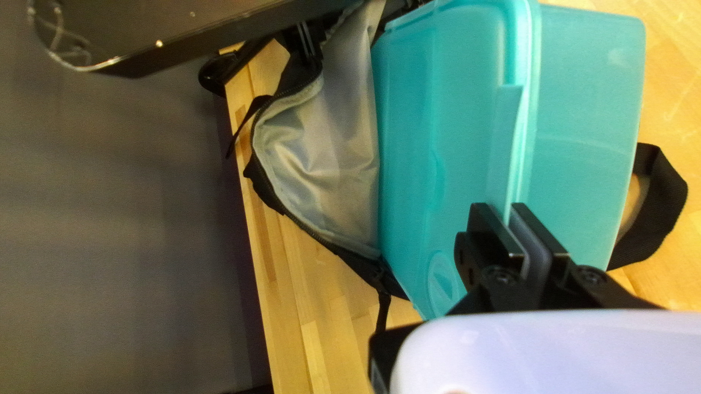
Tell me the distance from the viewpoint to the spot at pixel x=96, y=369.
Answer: about 50.2 centimeters
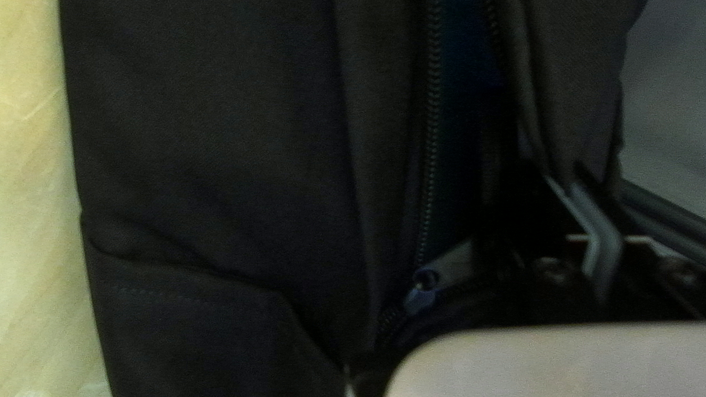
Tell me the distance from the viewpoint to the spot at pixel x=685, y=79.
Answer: about 65.1 centimeters
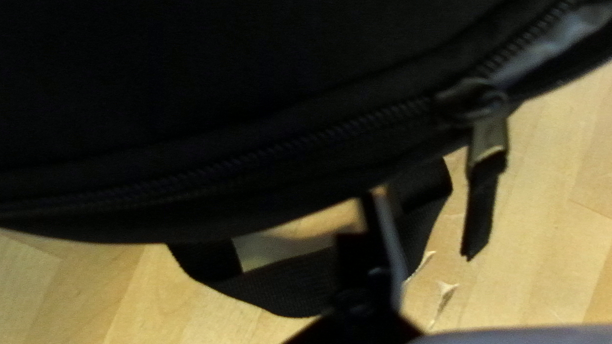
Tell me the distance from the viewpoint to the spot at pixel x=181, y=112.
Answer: about 11.1 centimeters
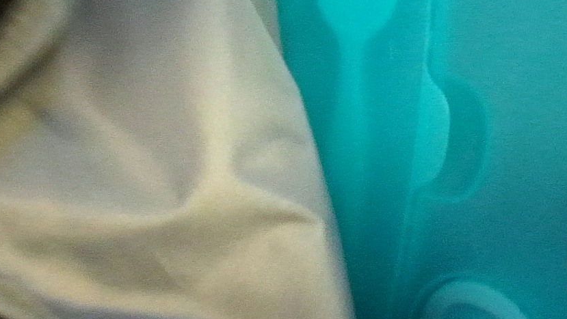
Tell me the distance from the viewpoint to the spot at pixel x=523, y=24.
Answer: about 17.1 centimeters
